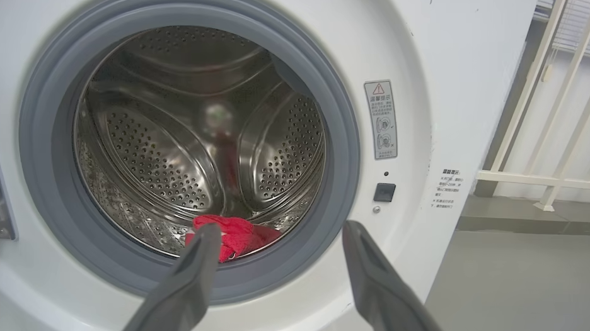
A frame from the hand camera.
The picture puts the spot at pixel (53, 77) at a depth of 25.3 cm.
The spot at pixel (387, 141) is at a depth of 33.1 cm.
Checking the spot at pixel (470, 40) against the spot at pixel (160, 40), the one with less depth is the spot at pixel (470, 40).
Of the spot at pixel (227, 323) and the spot at pixel (328, 126), the one sitting further away is the spot at pixel (227, 323).
The spot at pixel (13, 183) appears at a camera distance of 27.4 cm.
